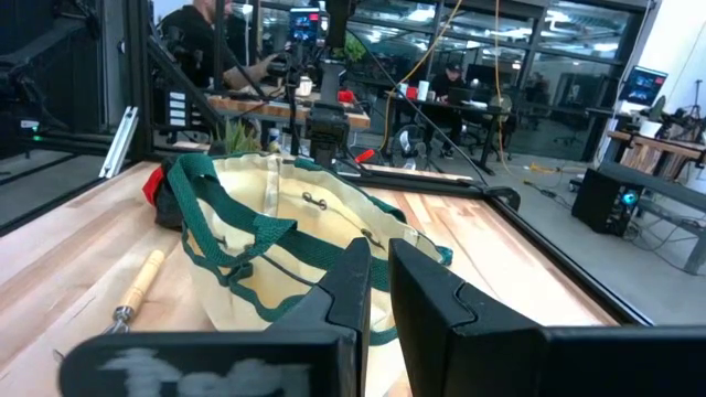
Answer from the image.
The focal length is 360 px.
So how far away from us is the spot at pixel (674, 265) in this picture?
Estimated at 2.67 m.

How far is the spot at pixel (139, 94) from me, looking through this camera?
It's 0.68 m away.

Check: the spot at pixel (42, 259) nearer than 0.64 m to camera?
yep

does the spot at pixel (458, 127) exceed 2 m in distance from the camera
yep

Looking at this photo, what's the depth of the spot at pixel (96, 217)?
About 0.48 m.

